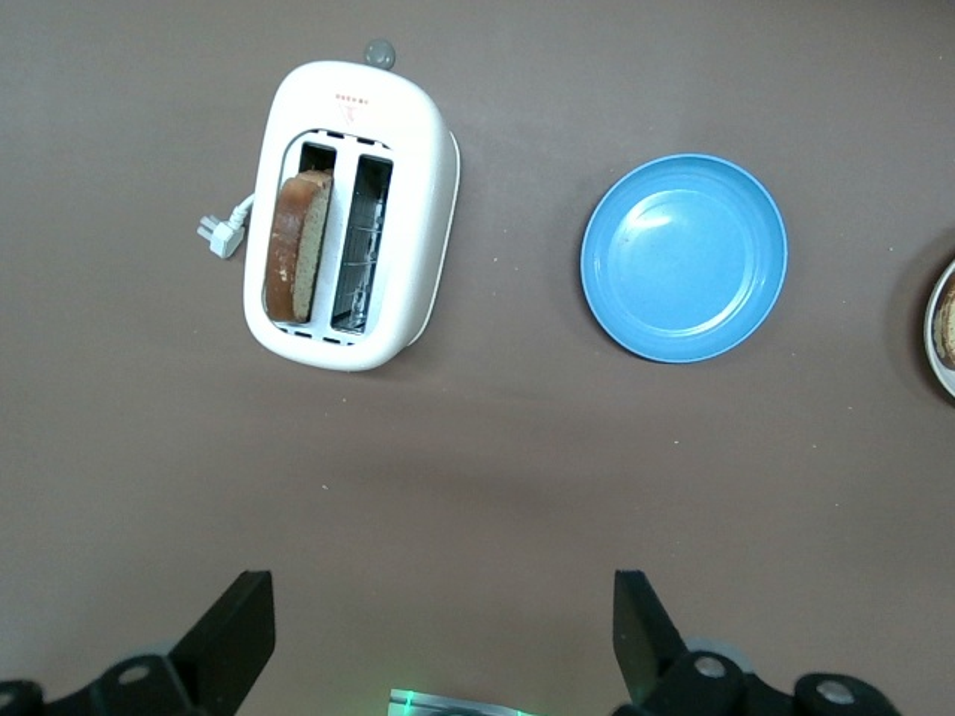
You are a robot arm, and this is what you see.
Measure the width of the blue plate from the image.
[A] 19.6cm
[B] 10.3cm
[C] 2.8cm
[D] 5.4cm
[A] 19.6cm
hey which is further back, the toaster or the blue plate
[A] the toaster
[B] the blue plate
[B] the blue plate
